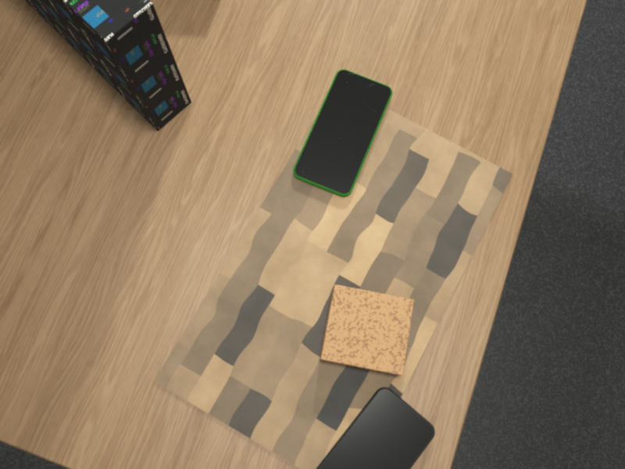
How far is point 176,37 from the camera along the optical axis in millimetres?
723

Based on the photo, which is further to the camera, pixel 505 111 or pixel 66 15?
pixel 505 111

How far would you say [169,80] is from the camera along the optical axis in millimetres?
627

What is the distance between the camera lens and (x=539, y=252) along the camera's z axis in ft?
4.745

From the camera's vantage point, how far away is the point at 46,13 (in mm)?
666

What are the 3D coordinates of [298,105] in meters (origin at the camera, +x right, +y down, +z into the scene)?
(-0.018, -0.161, 0.705)

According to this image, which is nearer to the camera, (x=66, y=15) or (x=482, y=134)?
(x=66, y=15)

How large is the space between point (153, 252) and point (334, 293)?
217 mm

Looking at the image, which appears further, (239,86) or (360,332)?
(239,86)

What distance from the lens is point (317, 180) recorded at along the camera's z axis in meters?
0.672

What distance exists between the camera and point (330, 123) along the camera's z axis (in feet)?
2.262

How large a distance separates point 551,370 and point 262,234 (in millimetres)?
1018

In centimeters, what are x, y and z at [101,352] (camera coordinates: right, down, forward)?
(-23.6, 13.1, 62.8)

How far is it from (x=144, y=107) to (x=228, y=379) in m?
0.317

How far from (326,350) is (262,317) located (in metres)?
0.085

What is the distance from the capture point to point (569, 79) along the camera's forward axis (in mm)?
1566

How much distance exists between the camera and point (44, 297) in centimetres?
64.1
